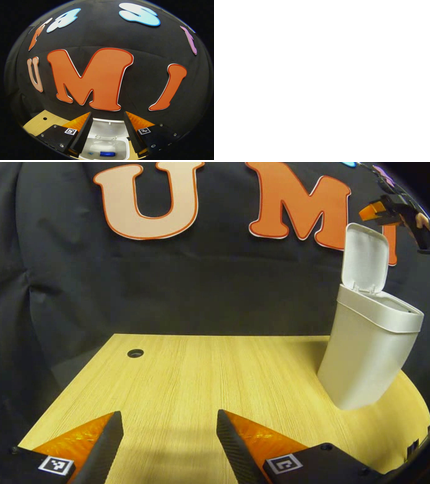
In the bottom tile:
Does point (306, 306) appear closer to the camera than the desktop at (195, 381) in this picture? no
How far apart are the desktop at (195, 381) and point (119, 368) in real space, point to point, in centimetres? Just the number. 19.6
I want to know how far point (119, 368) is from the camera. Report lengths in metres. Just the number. 0.436
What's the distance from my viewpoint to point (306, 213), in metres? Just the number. 0.428
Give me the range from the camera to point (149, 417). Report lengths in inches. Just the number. 11.9
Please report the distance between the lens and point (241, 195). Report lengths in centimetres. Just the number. 40.4
